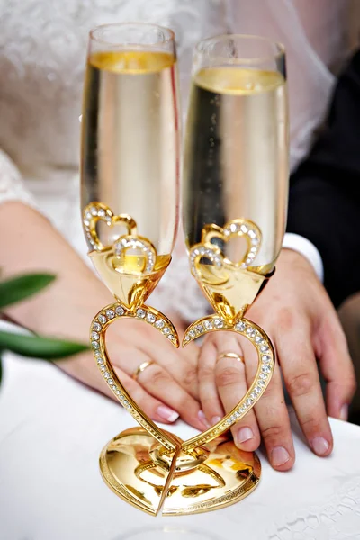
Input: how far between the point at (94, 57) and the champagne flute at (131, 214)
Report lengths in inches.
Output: roughly 3.3 in
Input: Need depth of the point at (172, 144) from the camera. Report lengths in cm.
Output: roughly 53.3 cm
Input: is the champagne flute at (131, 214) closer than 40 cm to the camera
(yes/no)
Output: no
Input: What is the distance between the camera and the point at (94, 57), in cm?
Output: roughly 53.5 cm
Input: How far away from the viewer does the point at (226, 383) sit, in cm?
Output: roughly 65.1 cm
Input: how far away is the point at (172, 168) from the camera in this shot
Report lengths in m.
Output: roughly 0.536 m
